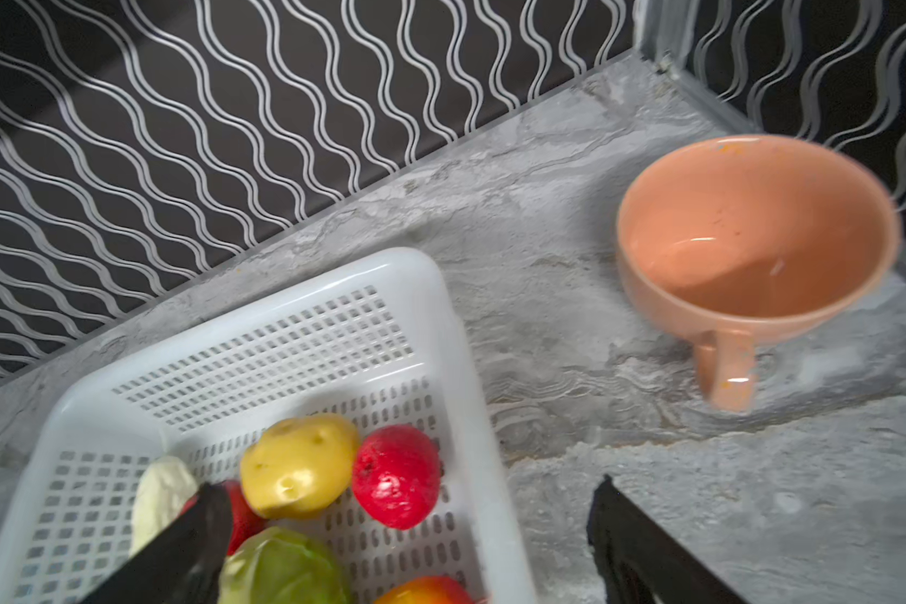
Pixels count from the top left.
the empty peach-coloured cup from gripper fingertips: 27.1cm
